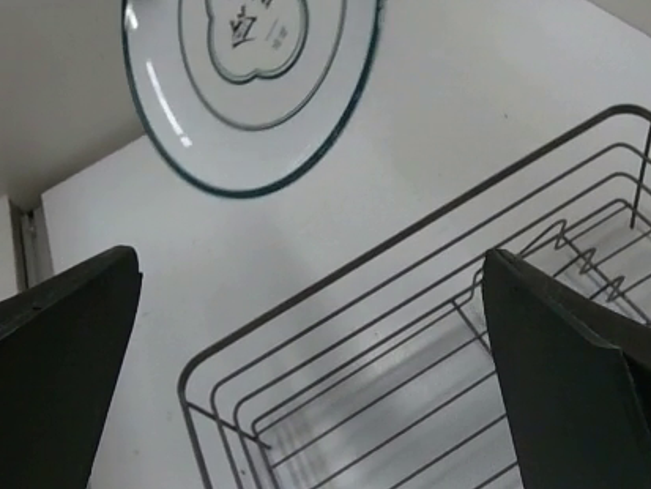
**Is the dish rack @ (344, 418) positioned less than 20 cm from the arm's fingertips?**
no

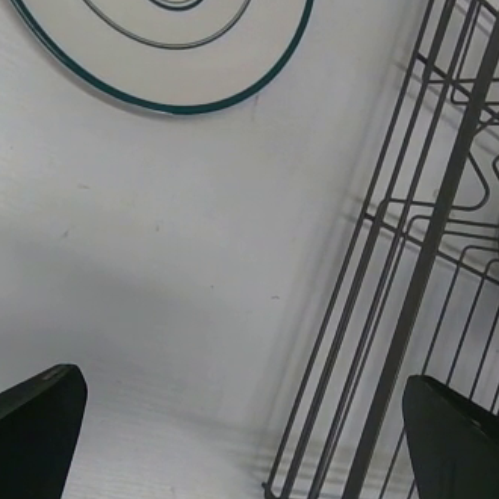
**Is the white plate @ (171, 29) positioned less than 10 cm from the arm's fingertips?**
no

